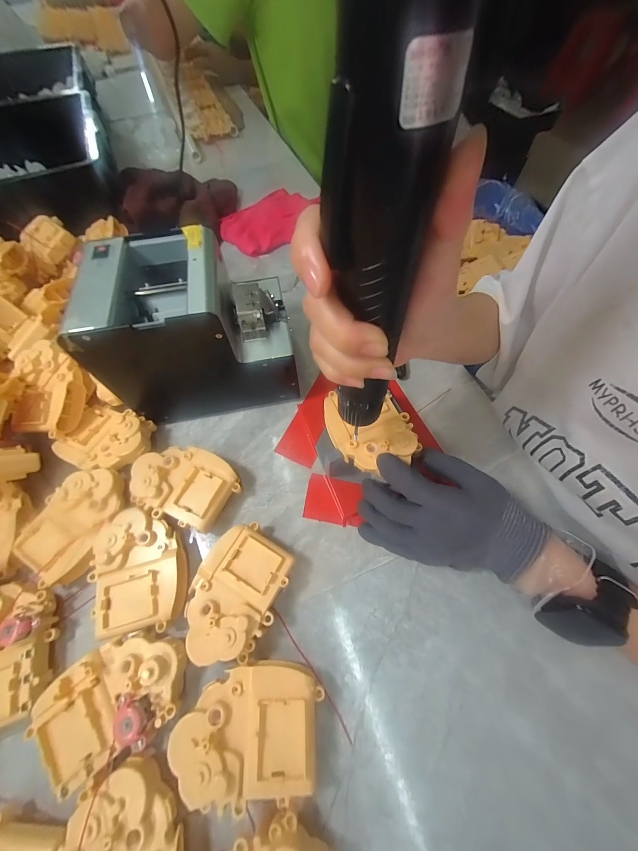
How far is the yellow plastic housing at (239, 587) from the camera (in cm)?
25.6
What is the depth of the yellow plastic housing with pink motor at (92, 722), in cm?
22.7
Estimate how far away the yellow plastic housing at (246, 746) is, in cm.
21.6
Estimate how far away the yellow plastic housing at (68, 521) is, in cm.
28.1
